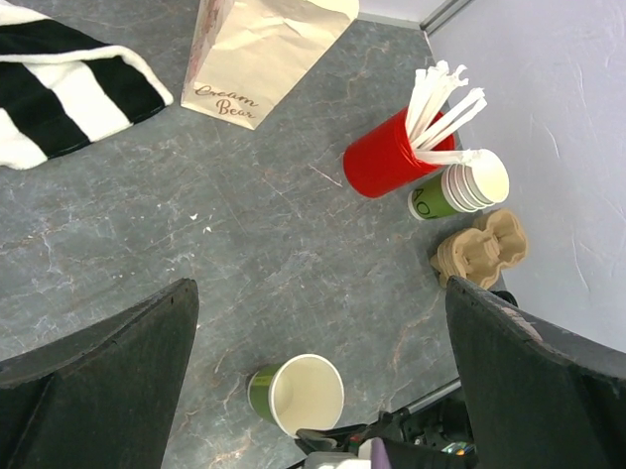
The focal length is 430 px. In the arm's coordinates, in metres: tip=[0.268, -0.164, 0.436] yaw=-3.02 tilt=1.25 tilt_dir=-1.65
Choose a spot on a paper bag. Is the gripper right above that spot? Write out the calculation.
Paper bag: at (264, 35)
Going straight down, the gripper lands at: (133, 347)
Error right in the image ≈ 0.065 m
Error up in the image ≈ 0.320 m
Image right, in the arm's axes = (cos(yaw), sin(yaw)) = (cos(-3.02), sin(-3.02)) = (-0.993, -0.121)
Image up, in the arm's axes = (-sin(yaw), cos(yaw)) = (0.121, -0.993)
Move = error right * image right + error up * image up = 0.065 * (-0.993, -0.121) + 0.320 * (0.121, -0.993) = (-0.026, -0.326) m
Goal = tip + move = (0.268, -0.164) + (-0.026, -0.326) = (0.242, -0.490) m
Length of the move = sqrt((-0.026)^2 + (-0.326)^2) = 0.327 m
Lined up (within 0.02 m)? 0.327 >= 0.02, so no
